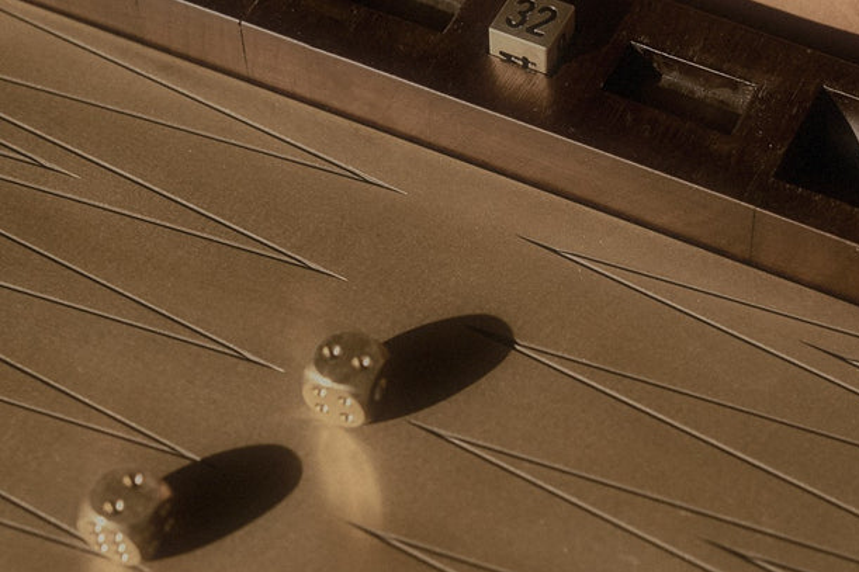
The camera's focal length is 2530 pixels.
The cream colored die at (346, 378): how wide (millimeters)? Format: JSON
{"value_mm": 15}

